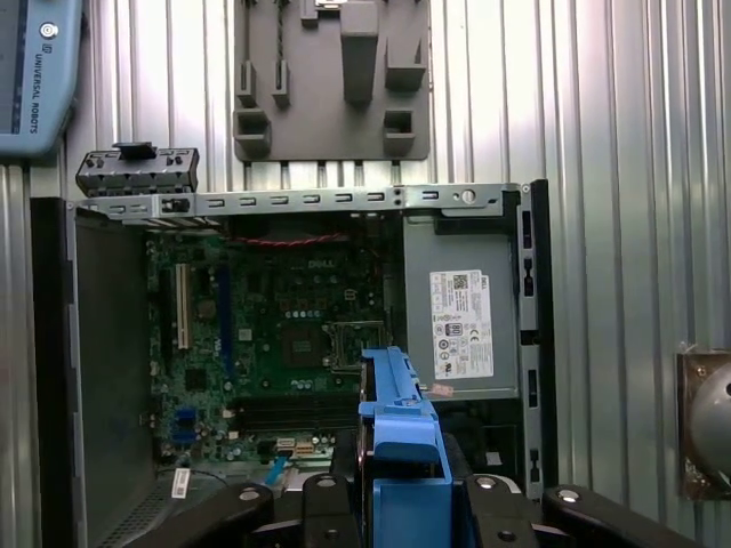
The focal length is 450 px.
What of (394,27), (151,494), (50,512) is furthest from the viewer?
(394,27)

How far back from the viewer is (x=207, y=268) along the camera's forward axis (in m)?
0.462

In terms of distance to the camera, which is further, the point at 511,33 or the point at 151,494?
the point at 511,33

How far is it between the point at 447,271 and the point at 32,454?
485 mm

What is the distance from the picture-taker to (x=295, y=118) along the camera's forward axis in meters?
0.479

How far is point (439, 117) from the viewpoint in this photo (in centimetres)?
48.9

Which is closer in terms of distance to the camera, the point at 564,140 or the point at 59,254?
the point at 59,254

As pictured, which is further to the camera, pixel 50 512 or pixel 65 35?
pixel 65 35

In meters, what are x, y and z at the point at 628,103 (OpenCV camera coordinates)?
(0.290, -0.195, 0.493)

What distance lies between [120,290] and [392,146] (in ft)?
0.960

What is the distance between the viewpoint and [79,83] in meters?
0.483

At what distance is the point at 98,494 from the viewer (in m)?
0.342

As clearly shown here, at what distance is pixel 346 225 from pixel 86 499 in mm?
269

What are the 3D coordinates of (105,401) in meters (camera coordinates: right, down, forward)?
(-0.209, 0.098, 0.360)

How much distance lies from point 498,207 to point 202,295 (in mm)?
305

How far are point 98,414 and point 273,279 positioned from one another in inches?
7.66

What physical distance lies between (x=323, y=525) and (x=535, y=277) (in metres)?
0.265

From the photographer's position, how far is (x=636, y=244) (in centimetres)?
49.0

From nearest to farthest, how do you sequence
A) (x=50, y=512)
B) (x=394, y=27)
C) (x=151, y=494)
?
(x=50, y=512) < (x=151, y=494) < (x=394, y=27)

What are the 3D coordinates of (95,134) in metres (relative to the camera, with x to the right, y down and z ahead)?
(-0.292, -0.158, 0.483)

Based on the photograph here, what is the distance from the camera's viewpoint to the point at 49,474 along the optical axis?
307 millimetres

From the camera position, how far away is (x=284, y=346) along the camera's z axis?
46.4 cm

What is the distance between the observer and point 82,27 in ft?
1.586
